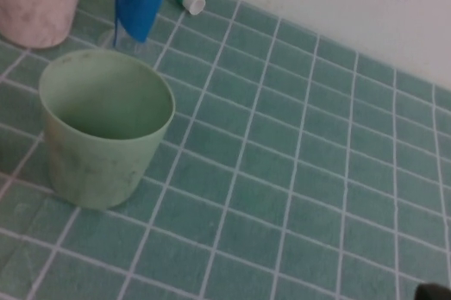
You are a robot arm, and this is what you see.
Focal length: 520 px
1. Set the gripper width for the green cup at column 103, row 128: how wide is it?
7.5 cm
